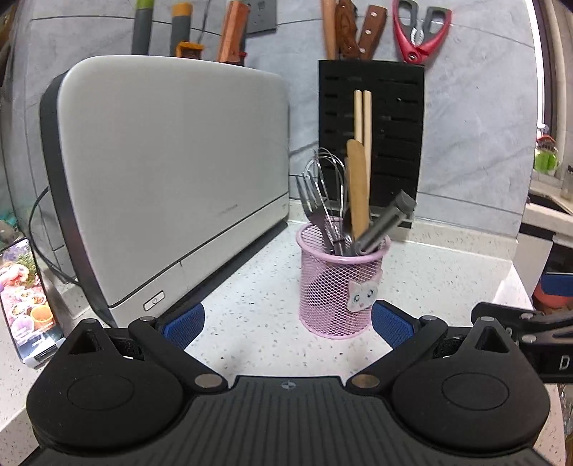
Between the toaster seen at (172,179) and the speckled tabletop seen at (250,315), what's closest to the camera? Answer in a sentence.
=> Of the toaster seen at (172,179) and the speckled tabletop seen at (250,315), nearest the camera position is the toaster.
Say the depth of pixel (64,260). Answer in a sentence.
=> By my estimate, pixel (64,260) is 254 millimetres from the camera.
From this vantage point, how far off is pixel (92,270)? Tell me briefly.
=> The camera depth at pixel (92,270) is 180 millimetres.
I need the actual distance from pixel (241,181) to pixel (259,213), not the on-screen one. Answer in a sentence.
=> The vector from pixel (241,181) to pixel (259,213) has a length of 74 millimetres.
In this picture, how far from the camera is pixel (221,86)? Answer in a sentence.
=> From the viewpoint of this photo, pixel (221,86) is 269 millimetres away.
Of pixel (241,181) and pixel (85,323), is the latter farther from the camera? (Y/N)
=> N
Work out how far pixel (259,213) is from the camera's viewpoint. Tell me briefly.
=> The picture puts pixel (259,213) at a depth of 414 millimetres.
Estimate the camera's range to pixel (457,189). Tell me briefly.
=> In camera coordinates, pixel (457,189) has a depth of 380 millimetres.
